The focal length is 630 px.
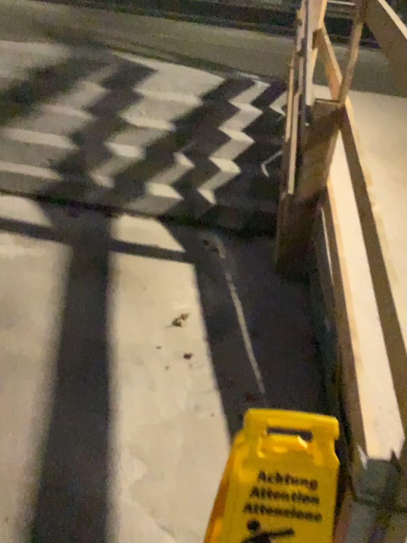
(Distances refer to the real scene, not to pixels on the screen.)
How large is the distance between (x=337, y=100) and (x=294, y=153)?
0.71 m

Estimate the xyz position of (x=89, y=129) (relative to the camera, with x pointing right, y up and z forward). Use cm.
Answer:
(-87, 108, 480)

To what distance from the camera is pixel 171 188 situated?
450 cm

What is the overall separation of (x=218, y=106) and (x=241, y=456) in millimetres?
4036

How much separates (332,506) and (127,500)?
0.62 m

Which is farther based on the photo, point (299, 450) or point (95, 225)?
point (95, 225)

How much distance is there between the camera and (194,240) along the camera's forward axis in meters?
4.06

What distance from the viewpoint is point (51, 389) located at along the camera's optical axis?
7.81ft

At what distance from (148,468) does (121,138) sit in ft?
10.4

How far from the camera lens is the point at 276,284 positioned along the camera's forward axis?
3574mm

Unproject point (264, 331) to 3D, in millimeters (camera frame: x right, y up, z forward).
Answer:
(298, -290, 3042)

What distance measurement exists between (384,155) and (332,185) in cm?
124

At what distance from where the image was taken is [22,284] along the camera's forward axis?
317cm

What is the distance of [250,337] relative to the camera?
298 centimetres

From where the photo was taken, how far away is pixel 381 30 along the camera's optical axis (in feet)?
7.74

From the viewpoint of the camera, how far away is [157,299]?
10.7ft

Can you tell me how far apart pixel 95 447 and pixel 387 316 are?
105 cm

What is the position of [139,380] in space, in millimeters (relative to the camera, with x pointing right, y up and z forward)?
(-260, -444, 2528)

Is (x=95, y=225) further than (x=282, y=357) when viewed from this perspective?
Yes

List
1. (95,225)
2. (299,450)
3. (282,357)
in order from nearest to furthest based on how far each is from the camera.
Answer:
(299,450) < (282,357) < (95,225)

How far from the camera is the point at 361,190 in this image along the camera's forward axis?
232cm

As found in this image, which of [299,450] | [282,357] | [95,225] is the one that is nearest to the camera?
[299,450]
